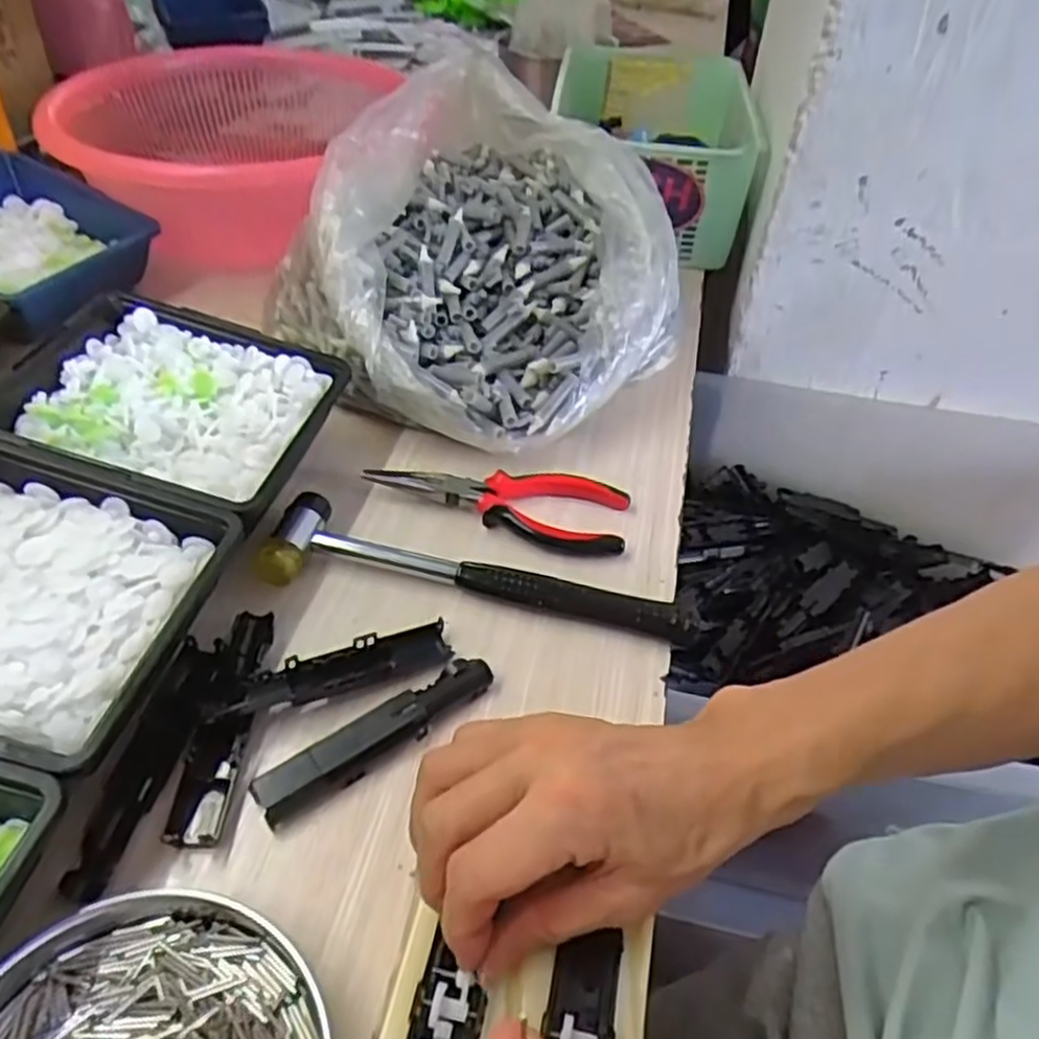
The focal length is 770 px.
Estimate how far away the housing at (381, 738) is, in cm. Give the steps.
Edges: (260, 806), (491, 669)
Actual size across the view ≈ 12.5 cm
Size in the image = √((491 − 260)² + (806 − 669)²) = 269 px
Depth = focal length × actual size ÷ size in the image = 770 × 12.5 ÷ 269 = 35.8 cm
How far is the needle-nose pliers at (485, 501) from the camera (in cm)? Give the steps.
Edges: (361, 474), (626, 511)
Actual size across the view ≈ 16.3 cm
Size in the image = √((626 − 361)² + (511 − 474)²) = 268 px
Depth = focal length × actual size ÷ size in the image = 770 × 16.3 ÷ 268 = 46.8 cm
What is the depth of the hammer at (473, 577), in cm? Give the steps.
Edges: (260, 547), (680, 610)
Actual size across the view ≈ 23.3 cm
Size in the image = √((680 − 260)² + (610 − 547)²) = 425 px
Depth = focal length × actual size ÷ size in the image = 770 × 23.3 ÷ 425 = 42.2 cm
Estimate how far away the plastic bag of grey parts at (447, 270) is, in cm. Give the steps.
Edges: (334, 139), (664, 367)
Actual size across the view ≈ 28.3 cm
Size in the image = √((664 − 334)² + (367 − 139)²) = 401 px
Depth = focal length × actual size ÷ size in the image = 770 × 28.3 ÷ 401 = 54.3 cm
